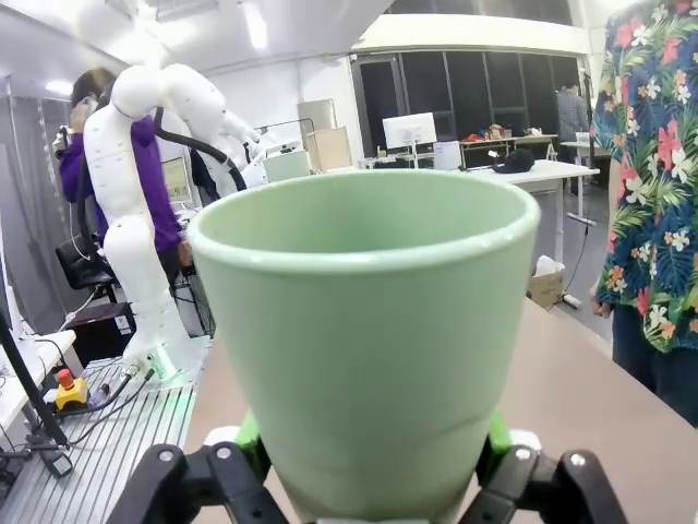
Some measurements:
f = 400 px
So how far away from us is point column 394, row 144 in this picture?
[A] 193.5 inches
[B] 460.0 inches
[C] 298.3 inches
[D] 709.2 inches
[A]
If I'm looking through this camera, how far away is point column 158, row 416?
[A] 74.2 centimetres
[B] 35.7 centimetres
[A]
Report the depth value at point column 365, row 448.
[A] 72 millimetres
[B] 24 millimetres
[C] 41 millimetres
[A]
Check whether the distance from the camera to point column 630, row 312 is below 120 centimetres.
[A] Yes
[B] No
[A]
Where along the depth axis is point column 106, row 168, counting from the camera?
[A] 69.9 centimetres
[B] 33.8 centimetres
[A]
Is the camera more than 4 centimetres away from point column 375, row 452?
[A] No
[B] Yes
[B]
